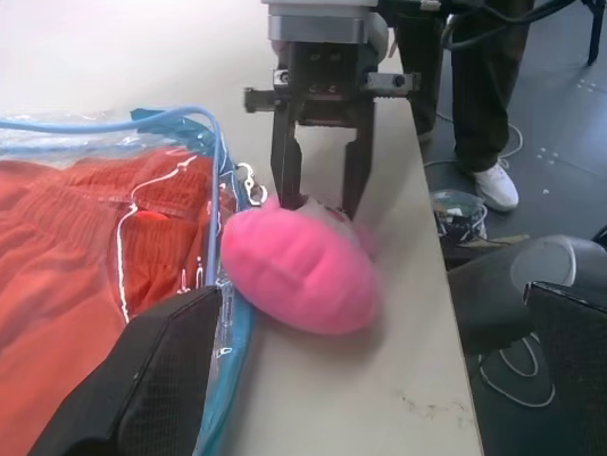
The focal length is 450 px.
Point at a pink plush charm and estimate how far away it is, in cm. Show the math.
Location: (299, 265)
Edges: (245, 295), (362, 242)
Size in the image = √((362 - 245)² + (295 - 242)²) = 128 px
Actual size ≈ 6.6 cm
Distance from the camera = focal length × actual size / size in the image = 450 × 6.6 / 128 = 23.2 cm
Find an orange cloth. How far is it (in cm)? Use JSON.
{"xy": [42, 322], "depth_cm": 22.8}
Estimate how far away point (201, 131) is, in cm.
30.2
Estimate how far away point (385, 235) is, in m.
0.28
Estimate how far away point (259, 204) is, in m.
0.28
